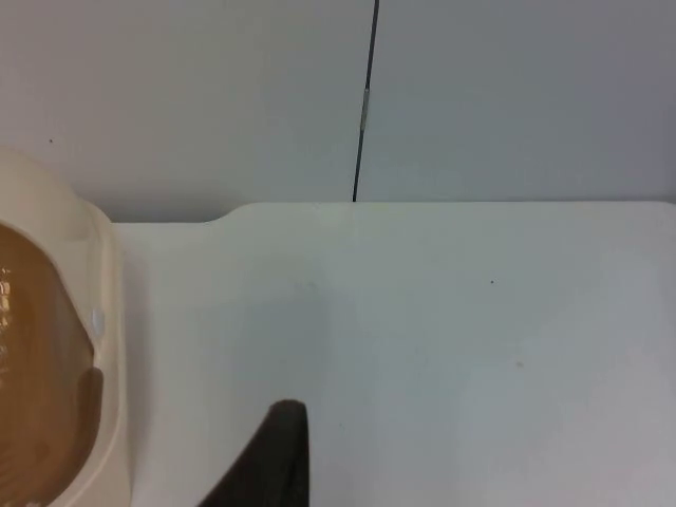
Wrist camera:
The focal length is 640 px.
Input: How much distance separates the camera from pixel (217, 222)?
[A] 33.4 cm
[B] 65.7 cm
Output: [B] 65.7 cm
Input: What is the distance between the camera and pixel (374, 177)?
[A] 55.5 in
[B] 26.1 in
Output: [B] 26.1 in
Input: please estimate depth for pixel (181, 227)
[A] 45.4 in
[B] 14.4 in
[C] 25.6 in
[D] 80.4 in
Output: [C] 25.6 in
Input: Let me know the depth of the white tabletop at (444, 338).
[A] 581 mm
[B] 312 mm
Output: [A] 581 mm
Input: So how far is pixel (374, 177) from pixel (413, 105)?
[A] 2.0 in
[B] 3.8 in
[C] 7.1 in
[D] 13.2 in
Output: [B] 3.8 in
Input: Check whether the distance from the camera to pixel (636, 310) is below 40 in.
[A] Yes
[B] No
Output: [A] Yes
